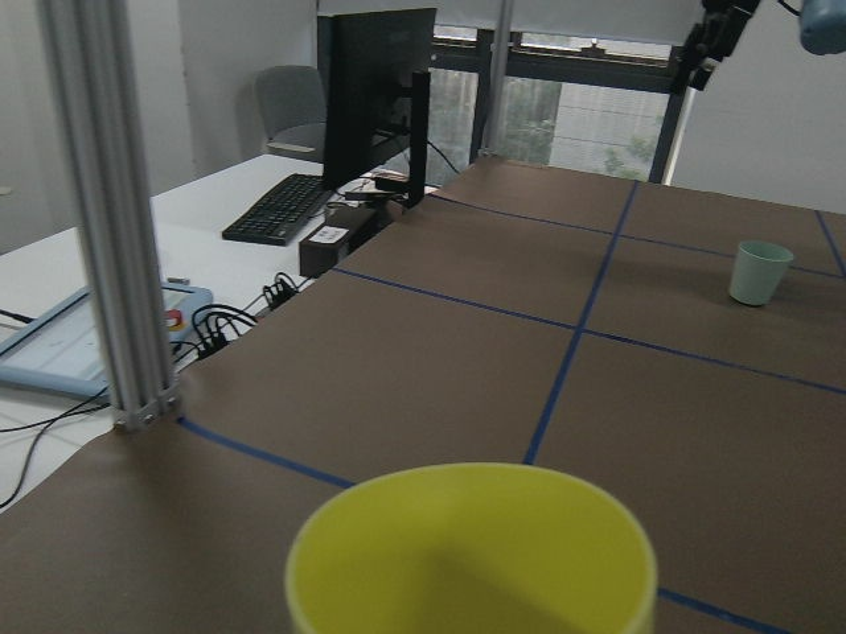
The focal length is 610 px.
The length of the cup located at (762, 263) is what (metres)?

0.103m

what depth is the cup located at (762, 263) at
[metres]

0.916m

